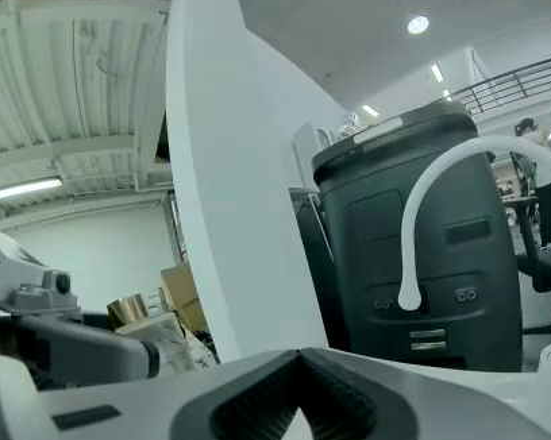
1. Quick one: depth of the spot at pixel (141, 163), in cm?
266.0 centimetres
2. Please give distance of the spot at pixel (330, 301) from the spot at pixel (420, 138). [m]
0.757 metres
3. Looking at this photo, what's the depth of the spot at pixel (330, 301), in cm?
88.0 centimetres
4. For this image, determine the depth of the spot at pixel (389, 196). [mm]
502 millimetres
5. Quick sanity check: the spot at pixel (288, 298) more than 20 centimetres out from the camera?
yes
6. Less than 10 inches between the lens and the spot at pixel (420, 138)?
no
